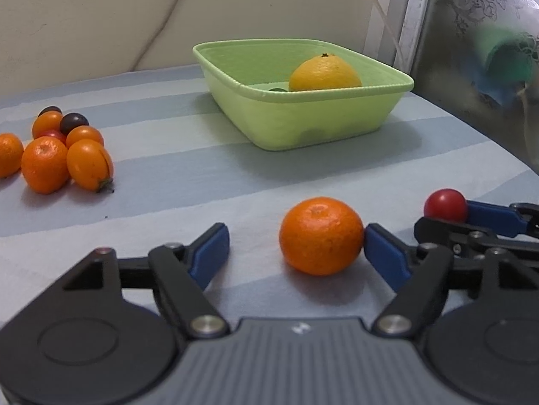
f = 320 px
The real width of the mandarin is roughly 4.0 centimetres.
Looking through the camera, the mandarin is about 13.7 centimetres away.
